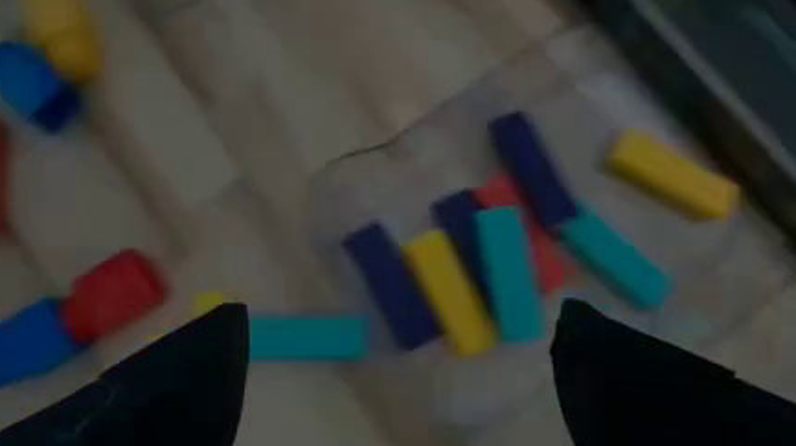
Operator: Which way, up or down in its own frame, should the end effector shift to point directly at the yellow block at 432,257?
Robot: down
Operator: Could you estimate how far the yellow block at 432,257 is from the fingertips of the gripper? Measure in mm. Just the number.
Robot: 240
